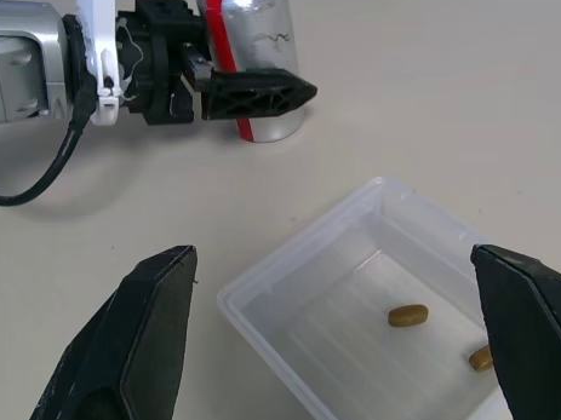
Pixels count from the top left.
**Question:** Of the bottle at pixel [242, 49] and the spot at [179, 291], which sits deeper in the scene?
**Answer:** bottle at pixel [242, 49]

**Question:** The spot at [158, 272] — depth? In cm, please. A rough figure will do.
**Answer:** 10

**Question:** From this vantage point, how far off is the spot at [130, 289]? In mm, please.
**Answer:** 95

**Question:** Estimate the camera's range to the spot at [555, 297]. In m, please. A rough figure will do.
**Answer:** 0.09

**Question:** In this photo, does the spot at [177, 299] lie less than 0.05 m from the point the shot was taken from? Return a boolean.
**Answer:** false

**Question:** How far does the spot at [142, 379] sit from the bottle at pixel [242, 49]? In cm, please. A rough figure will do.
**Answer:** 28

